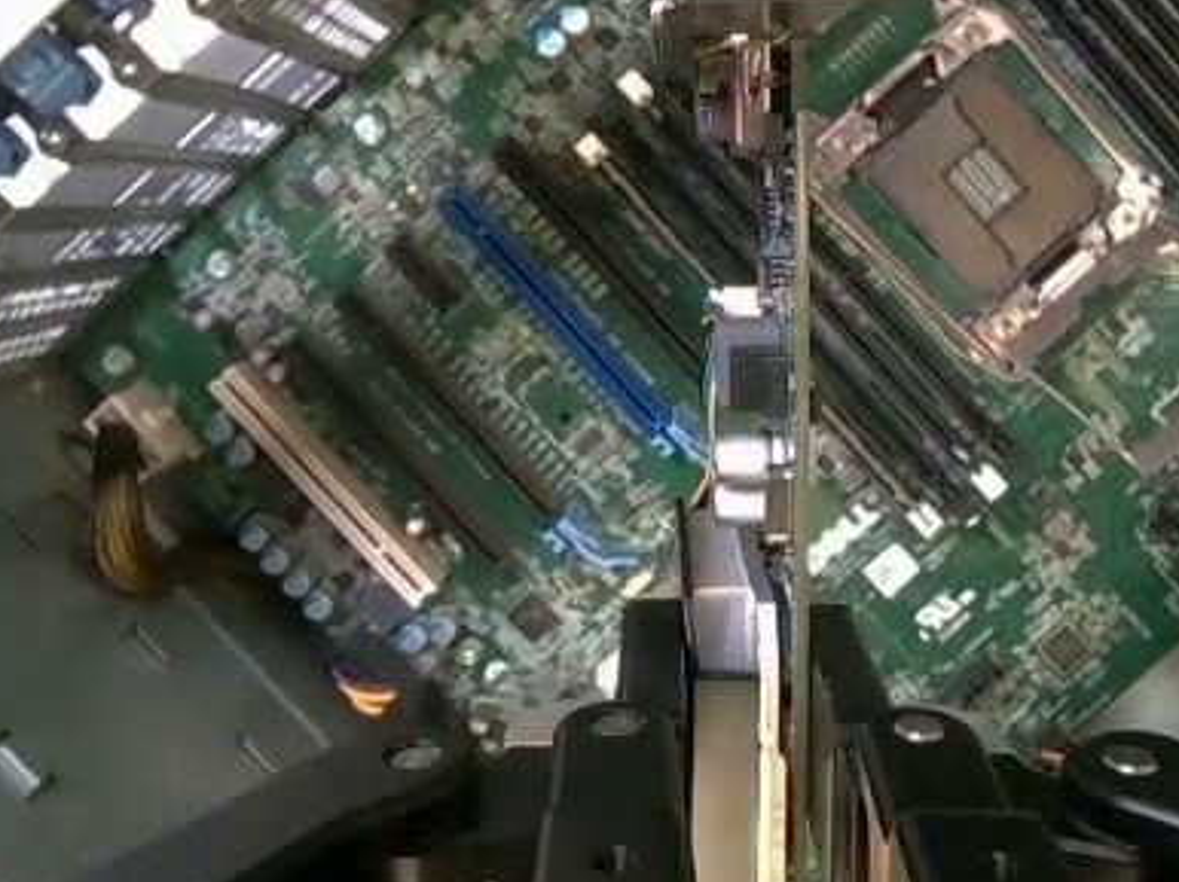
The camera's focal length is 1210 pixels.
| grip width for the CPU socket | 8.5 cm. |
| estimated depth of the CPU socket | 34.4 cm. |
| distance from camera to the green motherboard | 35.1 cm. |
